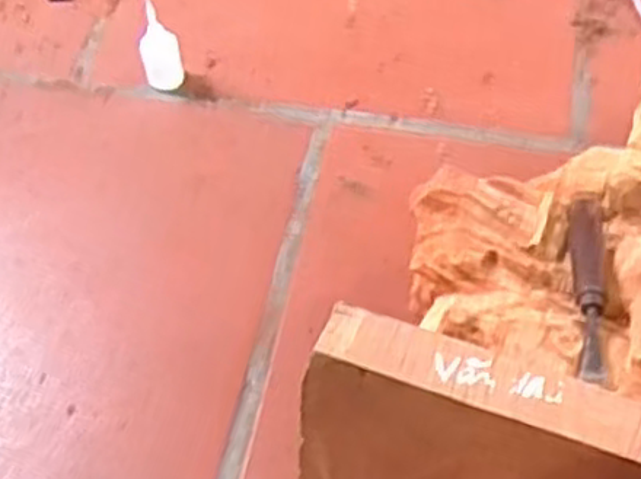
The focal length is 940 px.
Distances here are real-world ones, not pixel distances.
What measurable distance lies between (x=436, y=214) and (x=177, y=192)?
1.007 feet

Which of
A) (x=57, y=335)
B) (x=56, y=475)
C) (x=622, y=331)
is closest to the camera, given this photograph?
(x=622, y=331)

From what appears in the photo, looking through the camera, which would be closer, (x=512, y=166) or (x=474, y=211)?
(x=474, y=211)

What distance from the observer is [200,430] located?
0.74 metres

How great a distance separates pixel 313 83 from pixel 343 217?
0.582 feet

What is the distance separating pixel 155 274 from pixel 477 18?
0.46 m

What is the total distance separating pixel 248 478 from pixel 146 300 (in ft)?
0.63

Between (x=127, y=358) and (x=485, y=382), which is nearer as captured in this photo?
(x=485, y=382)

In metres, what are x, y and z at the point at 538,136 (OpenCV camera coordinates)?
(0.214, -0.102, 0.929)

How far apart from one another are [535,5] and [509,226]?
0.46m

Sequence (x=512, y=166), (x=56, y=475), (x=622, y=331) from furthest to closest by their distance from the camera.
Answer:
1. (x=512, y=166)
2. (x=56, y=475)
3. (x=622, y=331)

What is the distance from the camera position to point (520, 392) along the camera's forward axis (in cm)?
49.6

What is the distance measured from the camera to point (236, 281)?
2.710 feet

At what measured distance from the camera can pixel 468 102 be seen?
95.8 centimetres

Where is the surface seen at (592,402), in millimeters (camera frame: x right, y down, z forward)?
(143, 86, 494)

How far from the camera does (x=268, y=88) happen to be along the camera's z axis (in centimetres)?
96.1

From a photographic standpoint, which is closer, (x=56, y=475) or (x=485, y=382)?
(x=485, y=382)

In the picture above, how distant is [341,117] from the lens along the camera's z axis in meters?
0.94

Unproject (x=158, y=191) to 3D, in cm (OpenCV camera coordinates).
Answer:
(-15.4, -4.5, 89.6)

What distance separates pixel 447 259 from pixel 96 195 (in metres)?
0.39

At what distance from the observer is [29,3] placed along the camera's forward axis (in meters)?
1.05

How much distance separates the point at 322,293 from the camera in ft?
2.67

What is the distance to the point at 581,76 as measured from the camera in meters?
0.97
